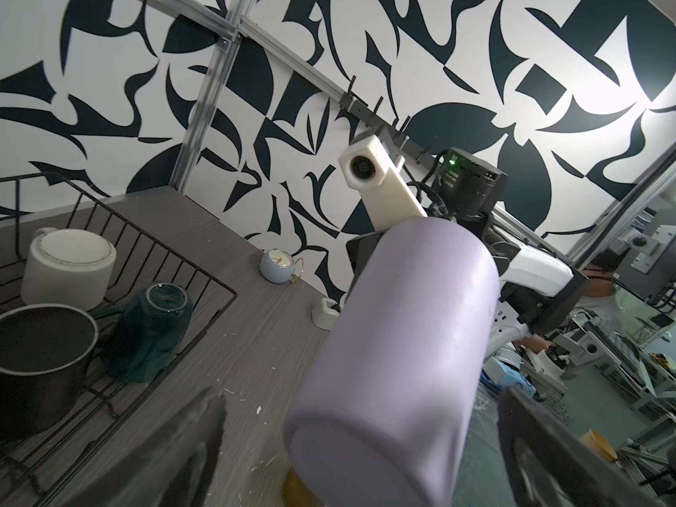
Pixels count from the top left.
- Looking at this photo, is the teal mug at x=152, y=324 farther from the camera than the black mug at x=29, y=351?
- yep
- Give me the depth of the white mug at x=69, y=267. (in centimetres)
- 38.3 centimetres
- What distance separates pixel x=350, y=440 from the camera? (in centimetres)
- 9.4 centimetres
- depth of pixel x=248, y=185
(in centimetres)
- 84.5 centimetres
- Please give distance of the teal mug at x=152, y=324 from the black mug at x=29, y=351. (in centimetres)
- 9.7 centimetres
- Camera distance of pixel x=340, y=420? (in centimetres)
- 9.4 centimetres
